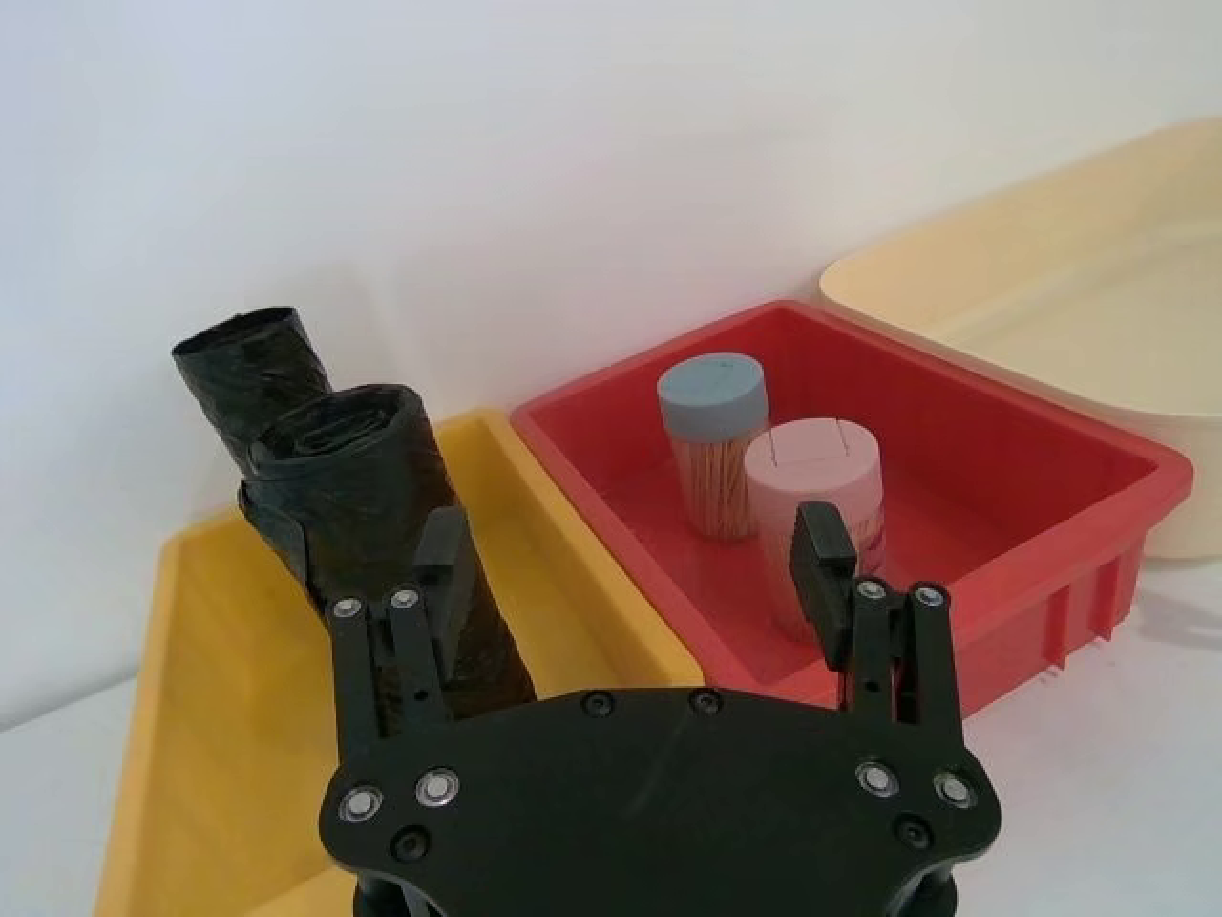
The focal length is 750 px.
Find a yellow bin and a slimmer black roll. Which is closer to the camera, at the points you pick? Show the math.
Yellow bin: at (231, 746), depth ≈ 31.4 cm
Slimmer black roll: at (252, 367), depth ≈ 28.4 cm
Comparison: 28.4 < 31.4
Closer to the camera: slimmer black roll
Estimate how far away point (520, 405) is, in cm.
42.5
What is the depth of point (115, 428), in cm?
36.1
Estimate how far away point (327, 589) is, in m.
0.22
